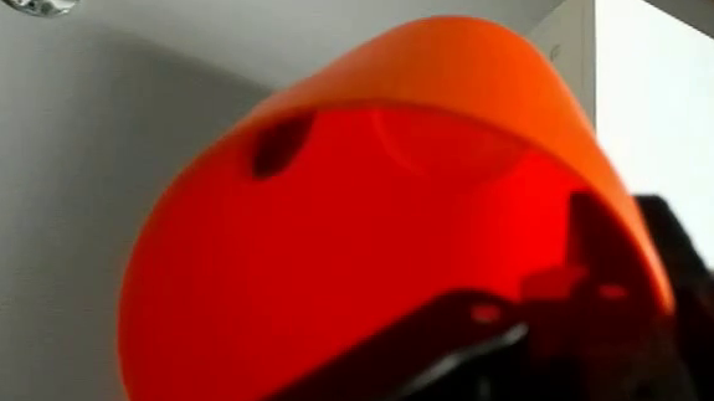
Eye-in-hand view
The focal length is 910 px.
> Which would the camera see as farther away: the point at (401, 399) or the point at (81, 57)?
point at (81, 57)
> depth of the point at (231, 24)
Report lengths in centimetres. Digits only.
67.3
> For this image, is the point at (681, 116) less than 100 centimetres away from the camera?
Yes
